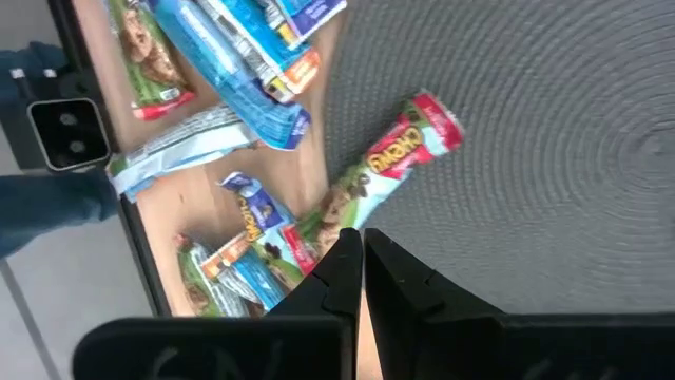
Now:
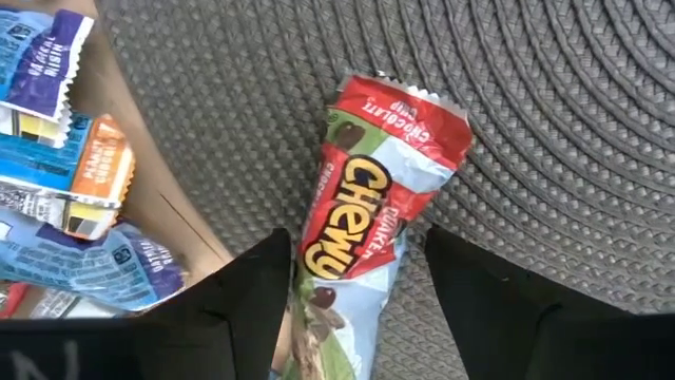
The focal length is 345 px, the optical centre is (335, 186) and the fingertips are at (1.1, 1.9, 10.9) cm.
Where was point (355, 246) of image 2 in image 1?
[392, 163]
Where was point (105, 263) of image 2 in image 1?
[284, 117]
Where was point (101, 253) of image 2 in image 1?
[285, 112]
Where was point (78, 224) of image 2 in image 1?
[274, 90]
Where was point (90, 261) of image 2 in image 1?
[278, 112]
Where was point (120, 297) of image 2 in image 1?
[273, 136]
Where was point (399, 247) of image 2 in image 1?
[405, 175]
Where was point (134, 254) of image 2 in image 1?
[294, 121]
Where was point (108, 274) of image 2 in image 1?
[279, 122]
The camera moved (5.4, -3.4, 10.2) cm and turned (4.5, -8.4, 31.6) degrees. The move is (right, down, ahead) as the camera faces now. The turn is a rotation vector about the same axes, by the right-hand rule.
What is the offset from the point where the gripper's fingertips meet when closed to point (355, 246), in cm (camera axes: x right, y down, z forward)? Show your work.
Match in image 1: (392, 163)
Lens distortion: small
With the camera's turn undone = (392, 163) rotated by (-4.5, 8.4, -31.6) degrees = (429, 148)
Disparity in y = 148 − 246 = -98 px
Pixels from centre = 148 − 186 = -38 px
Depth = (focal length × move down − pixels from centre × move ahead) / disparity = (345 × (-3.4) − (-38) × 10.2) / (-98) = (-1173 − (-387.6)) / (-98) = -785.4 / (-98) = 8.0 cm
Right of the camera = (x − centre x) × depth / focal length = (355 − 335) × 8.0 / 345 = 0.5 cm
Down from the camera = (y − centre y) × depth / focal length = (246 − 186) × 8.0 / 345 = 1.4 cm
Offset = (right, down, depth) − fingertips = (0.5, 1.4, 8.0) − (1.1, 1.9, 10.9) = (-0.6, -0.5, -2.9) cm
Between the fingers? maybe
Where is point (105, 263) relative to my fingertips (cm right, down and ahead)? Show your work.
Match in image 1: (284, 117)
Lens distortion: small
With the camera's turn undone = (284, 117) rotated by (-4.5, 8.4, -31.6) degrees = (312, 167)
Disparity in x = 312 − 105 = 207 px
Pixels from centre = 312 − 335 = -23 px
Depth = (focal length × move right − pixels from centre × move ahead) / disparity = (345 × 5.4 − (-23) × 10.2) / 207 = (1863 − (-234.6)) / 207 = 2097.6 / 207 = 10.1 cm
Right of the camera = (x − centre x) × depth / focal length = (105 − 335) × 10.1 / 345 = -6.7 cm
Down from the camera = (y − centre y) × depth / focal length = (263 − 186) × 10.1 / 345 = 2.3 cm
Offset = (right, down, depth) − fingertips = (-6.7, 2.3, 10.1) − (1.1, 1.9, 10.9) = (-7.8, 0.4, -0.8) cm
Between the fingers? no
